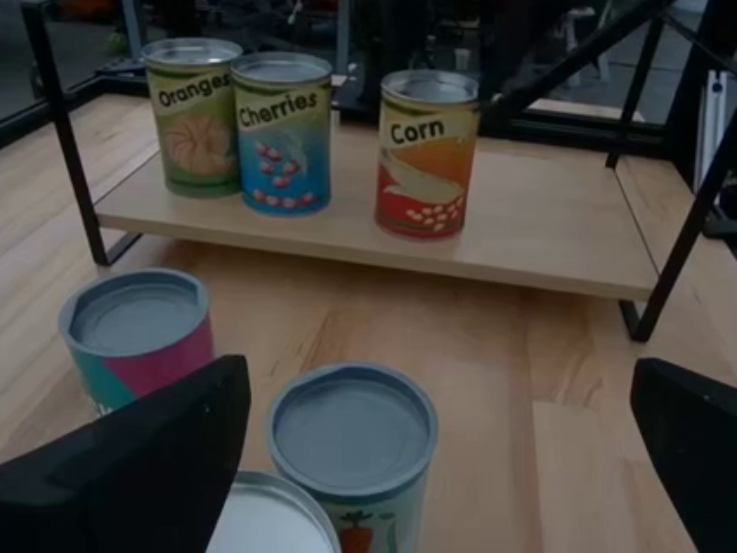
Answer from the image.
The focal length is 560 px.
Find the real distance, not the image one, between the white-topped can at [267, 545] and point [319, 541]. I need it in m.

0.014 m

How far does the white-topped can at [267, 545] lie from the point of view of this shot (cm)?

15.6 cm

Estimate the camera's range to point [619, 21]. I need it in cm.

58.9 cm

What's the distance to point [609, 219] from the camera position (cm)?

43.5 cm

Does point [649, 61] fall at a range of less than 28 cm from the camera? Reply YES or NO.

NO

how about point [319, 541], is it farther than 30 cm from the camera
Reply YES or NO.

NO

